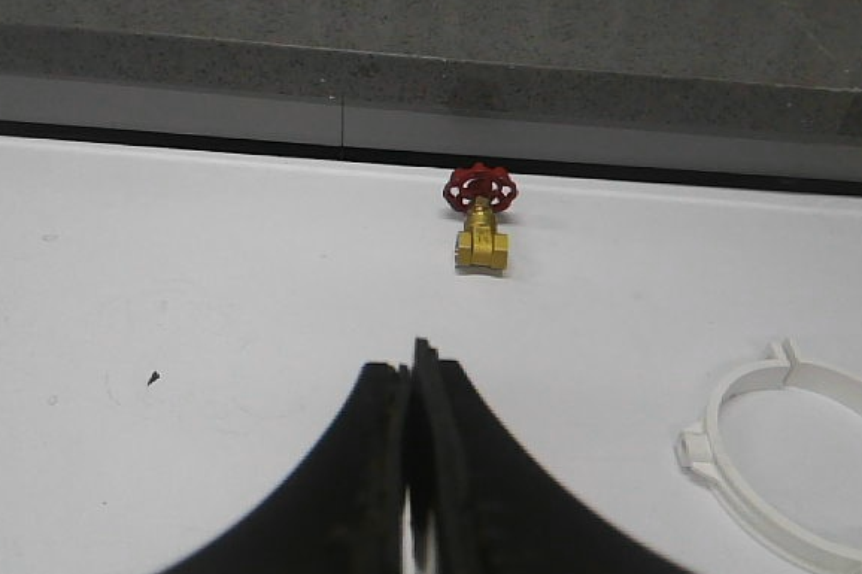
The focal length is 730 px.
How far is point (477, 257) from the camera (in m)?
0.487
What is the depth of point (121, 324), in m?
0.440
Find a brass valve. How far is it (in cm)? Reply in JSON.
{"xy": [482, 191], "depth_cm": 52.1}
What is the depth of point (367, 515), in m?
0.075
